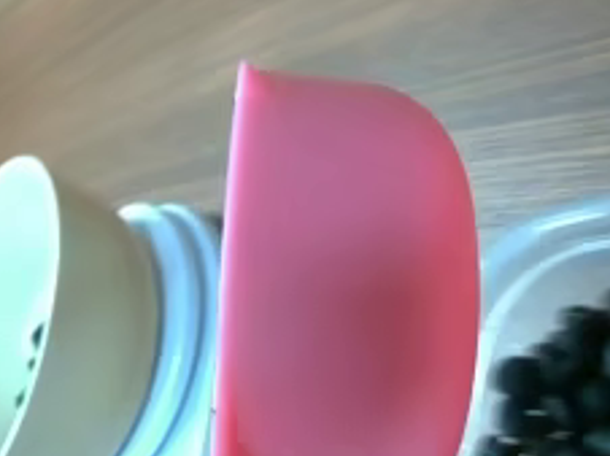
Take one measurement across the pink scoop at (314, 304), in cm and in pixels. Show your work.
Physical size ≈ 3.7 cm
Edge pixels: (219, 300), (478, 313)
Apparent size = √((478 − 219)² + (313 − 300)²) = 259 px
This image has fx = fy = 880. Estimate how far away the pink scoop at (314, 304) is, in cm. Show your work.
Distance from the camera = focal length × physical size / apparent size = 880 × 3.7 / 259 = 12.6 cm
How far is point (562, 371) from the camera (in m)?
0.197
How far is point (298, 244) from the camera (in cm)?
11.7
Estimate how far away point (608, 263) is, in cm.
19.6
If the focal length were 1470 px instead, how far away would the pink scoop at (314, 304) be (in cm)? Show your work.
Distance from the camera = focal length × physical size / apparent size = 1470 × 3.7 / 259 = 21.0 cm
